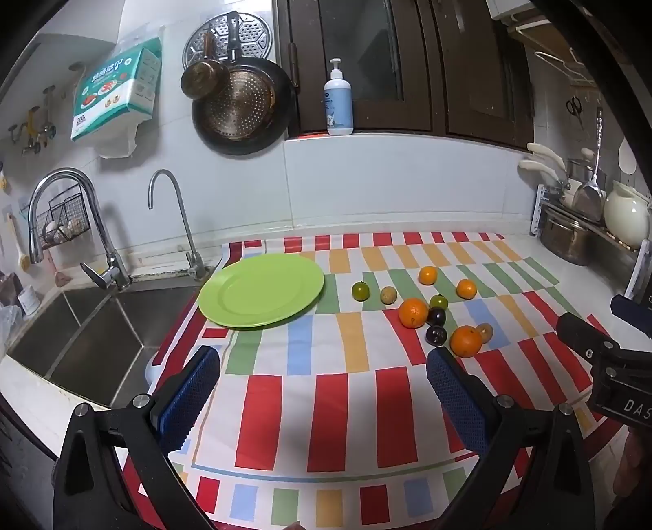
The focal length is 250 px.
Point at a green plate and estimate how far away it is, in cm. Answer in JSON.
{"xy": [263, 289], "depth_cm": 42.6}
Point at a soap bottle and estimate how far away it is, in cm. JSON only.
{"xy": [338, 100], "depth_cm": 43.7}
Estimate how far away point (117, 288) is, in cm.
51.7
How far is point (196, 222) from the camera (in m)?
0.563
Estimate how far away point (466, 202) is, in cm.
55.5
